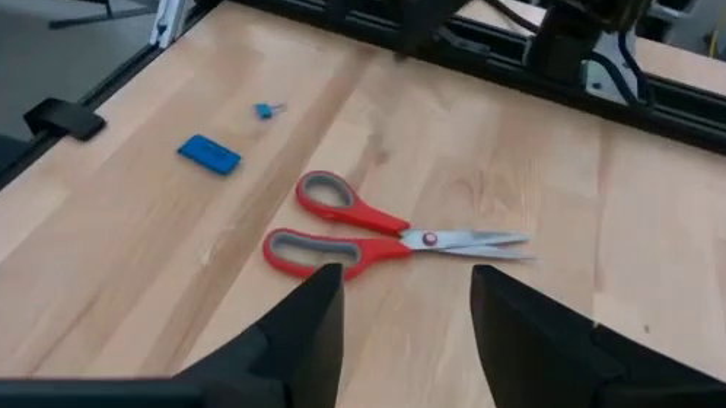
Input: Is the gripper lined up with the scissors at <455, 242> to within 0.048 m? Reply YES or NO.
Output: NO
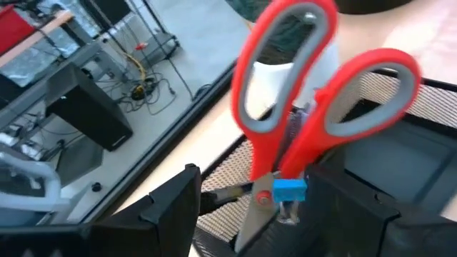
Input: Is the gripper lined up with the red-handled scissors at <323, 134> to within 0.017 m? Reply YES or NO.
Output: NO
